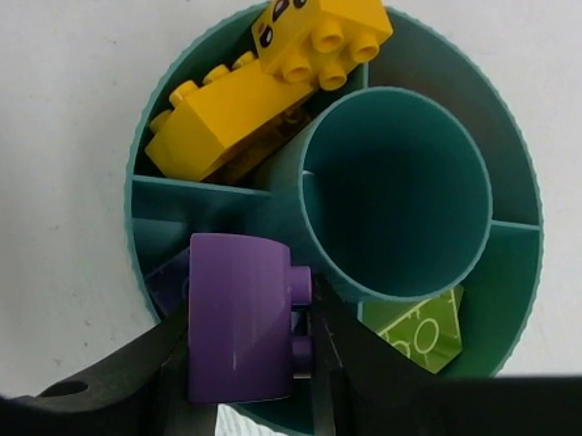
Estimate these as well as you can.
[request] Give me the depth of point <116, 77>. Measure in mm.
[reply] 242 mm.
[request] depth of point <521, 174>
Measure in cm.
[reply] 19.6 cm.
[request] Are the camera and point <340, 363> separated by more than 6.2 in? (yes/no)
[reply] No.
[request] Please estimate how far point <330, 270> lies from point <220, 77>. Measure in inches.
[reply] 2.7 in.
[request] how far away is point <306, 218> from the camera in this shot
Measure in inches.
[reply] 5.4 in.
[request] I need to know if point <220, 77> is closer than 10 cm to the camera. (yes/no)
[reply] No.
